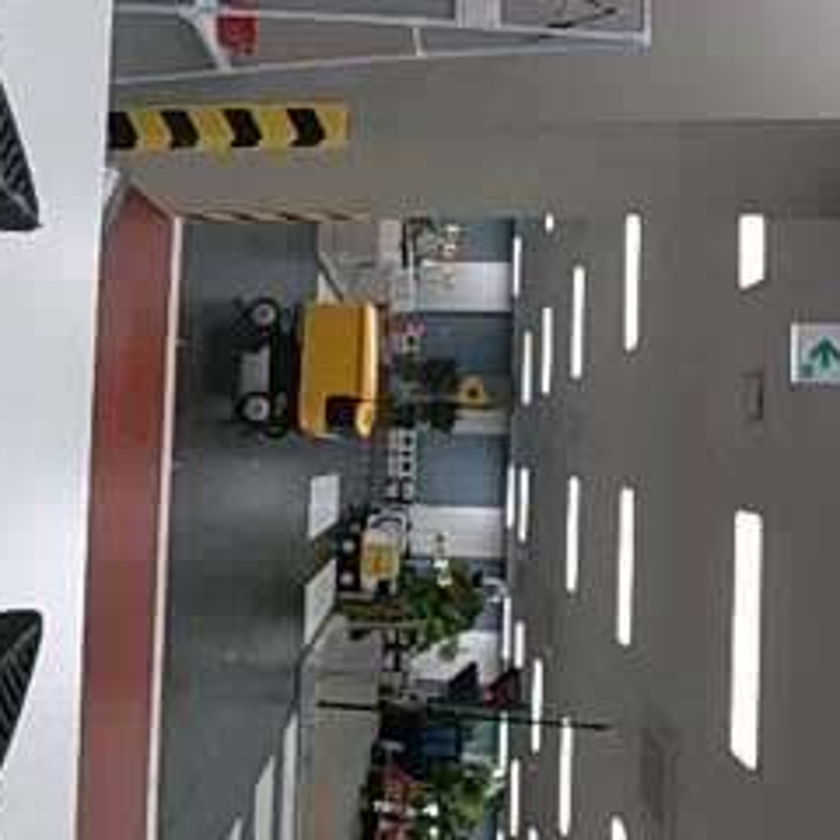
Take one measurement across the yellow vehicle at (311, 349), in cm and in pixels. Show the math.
Physical span ~ 70.0 cm
Edges: (306, 431), (315, 305)
Apparent span = sqrt((315 - 306)**2 + (431 - 305)**2) = 126 px
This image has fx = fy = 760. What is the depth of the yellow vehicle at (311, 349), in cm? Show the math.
Distance from the camera = focal length * physical span / apparent span = 760 * 70.0 / 126 = 422.2 cm
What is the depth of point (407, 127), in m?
2.135
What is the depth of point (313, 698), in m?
6.571
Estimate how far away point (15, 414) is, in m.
0.509
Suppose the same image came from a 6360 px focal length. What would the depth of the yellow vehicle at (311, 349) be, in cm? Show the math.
Distance from the camera = focal length * physical span / apparent span = 6360 * 70.0 / 126 = 3533.3 cm
